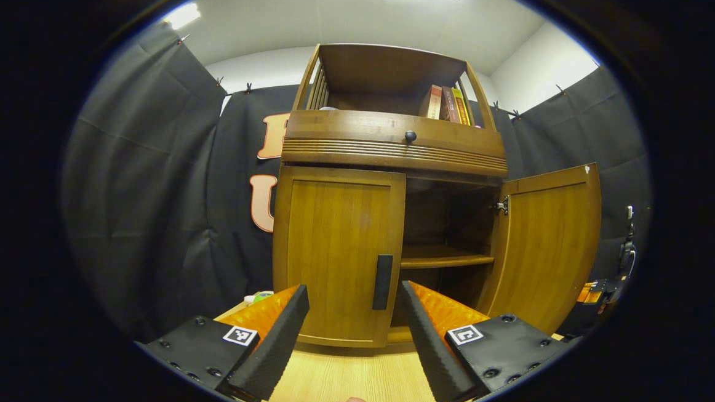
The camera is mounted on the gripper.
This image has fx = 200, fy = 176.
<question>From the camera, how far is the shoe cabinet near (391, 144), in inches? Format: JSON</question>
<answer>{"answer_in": 17}</answer>
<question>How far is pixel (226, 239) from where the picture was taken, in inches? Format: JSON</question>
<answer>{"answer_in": 36}</answer>
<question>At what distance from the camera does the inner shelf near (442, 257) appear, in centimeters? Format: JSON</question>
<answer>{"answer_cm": 48}</answer>
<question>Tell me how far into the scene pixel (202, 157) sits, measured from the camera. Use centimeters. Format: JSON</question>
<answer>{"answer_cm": 80}</answer>
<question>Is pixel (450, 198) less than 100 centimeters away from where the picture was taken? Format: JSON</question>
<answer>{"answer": true}</answer>
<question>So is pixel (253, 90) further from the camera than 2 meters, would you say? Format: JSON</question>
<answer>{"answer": false}</answer>
